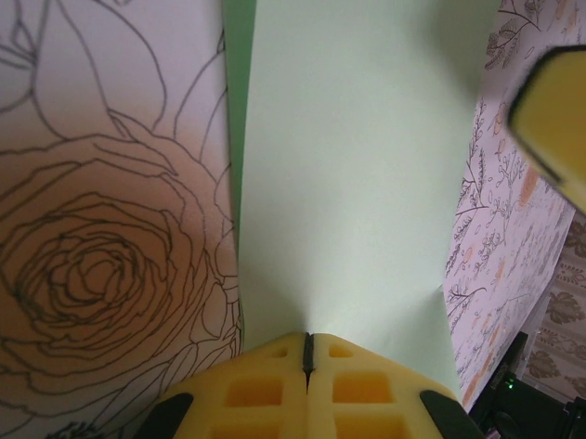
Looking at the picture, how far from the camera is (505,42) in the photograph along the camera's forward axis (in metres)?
0.13

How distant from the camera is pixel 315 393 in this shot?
6.3cm

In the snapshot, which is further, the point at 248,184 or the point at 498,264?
the point at 498,264

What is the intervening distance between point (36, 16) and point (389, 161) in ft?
0.25

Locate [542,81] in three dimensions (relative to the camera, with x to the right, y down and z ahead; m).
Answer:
(0.046, -0.025, 0.065)

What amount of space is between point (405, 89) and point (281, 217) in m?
0.05

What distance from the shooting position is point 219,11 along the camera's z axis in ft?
0.17

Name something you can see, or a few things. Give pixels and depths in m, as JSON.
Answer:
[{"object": "paper", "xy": [355, 173], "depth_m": 0.085}]

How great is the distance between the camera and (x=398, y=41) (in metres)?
0.08

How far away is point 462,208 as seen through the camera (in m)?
0.15

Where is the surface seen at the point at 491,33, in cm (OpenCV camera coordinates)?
(6.7, -6.2, 11.9)

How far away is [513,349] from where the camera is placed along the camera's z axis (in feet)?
1.48

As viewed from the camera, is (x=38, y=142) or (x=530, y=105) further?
(x=530, y=105)

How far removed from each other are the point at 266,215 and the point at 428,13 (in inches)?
2.53

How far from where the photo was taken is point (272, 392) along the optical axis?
2.79 inches

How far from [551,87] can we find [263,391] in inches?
3.09

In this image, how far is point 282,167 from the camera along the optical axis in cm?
6.8

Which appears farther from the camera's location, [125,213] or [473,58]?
[473,58]
